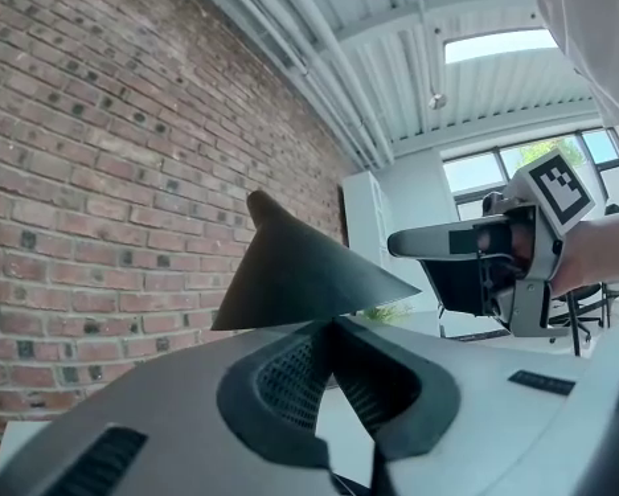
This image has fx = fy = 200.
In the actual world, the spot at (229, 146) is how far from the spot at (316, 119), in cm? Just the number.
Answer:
112.4
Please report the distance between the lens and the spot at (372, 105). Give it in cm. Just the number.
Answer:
186.1
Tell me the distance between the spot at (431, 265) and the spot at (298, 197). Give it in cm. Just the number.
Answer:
104.2
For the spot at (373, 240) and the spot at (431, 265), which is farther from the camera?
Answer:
spot at (373, 240)
